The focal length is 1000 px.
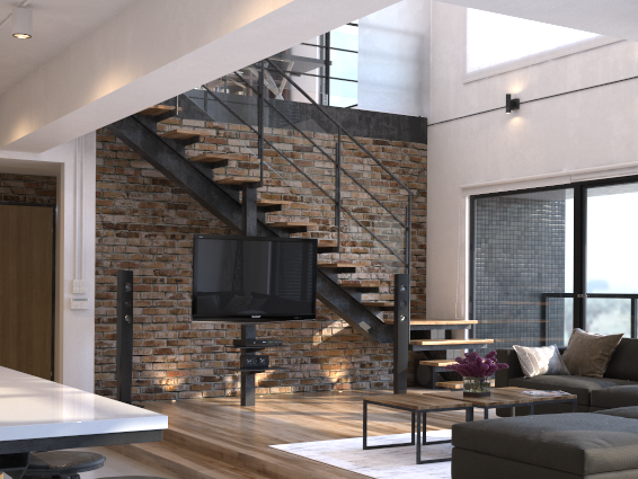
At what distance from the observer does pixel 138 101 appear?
21.0ft

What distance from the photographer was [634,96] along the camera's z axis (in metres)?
8.41

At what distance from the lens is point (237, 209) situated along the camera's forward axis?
9.35 meters

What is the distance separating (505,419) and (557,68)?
499 centimetres

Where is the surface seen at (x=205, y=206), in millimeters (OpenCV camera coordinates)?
(-1030, -295, 9258)

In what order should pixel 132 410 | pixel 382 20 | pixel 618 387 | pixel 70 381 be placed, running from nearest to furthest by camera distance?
pixel 132 410
pixel 618 387
pixel 70 381
pixel 382 20

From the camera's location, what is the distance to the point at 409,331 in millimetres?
9583

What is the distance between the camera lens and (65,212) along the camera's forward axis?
9045 millimetres

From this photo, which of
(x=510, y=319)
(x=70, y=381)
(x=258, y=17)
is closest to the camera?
(x=258, y=17)

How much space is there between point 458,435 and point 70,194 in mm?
5084

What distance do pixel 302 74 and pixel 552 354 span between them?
13.6 ft

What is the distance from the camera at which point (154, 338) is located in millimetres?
9394

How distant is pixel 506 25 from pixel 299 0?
20.4 ft

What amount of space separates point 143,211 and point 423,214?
318 cm

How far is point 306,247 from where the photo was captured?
29.9 ft

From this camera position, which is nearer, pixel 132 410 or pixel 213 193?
pixel 132 410

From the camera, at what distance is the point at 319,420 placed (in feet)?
26.0

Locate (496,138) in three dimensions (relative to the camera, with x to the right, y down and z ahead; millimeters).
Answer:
(1782, -1016, 9987)

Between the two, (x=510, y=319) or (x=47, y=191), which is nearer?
(x=510, y=319)

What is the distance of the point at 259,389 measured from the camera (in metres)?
9.90

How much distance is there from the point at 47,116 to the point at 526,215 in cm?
462

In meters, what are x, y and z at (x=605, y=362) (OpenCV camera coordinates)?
(2.26, 0.97, 7.73)

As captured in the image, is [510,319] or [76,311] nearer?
[76,311]
